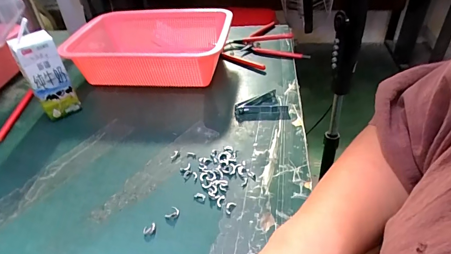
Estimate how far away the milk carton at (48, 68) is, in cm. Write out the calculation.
Endpoints: (23, 17), (70, 113)
True size ≈ 14.8 cm
Size in the image = √((70 − 23)² + (113 − 17)²) = 107 px
Focal length ≈ 320 px
Depth = focal length × true size ÷ size in the image = 320 × 14.8 ÷ 107 = 44.3 cm
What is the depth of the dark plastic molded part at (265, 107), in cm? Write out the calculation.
Endpoints: (234, 110), (288, 106)
True size ≈ 8.0 cm
Size in the image = √((288 − 234)² + (110 − 106)²) = 54 px
Depth = focal length × true size ÷ size in the image = 320 × 8.0 ÷ 54 = 47.4 cm
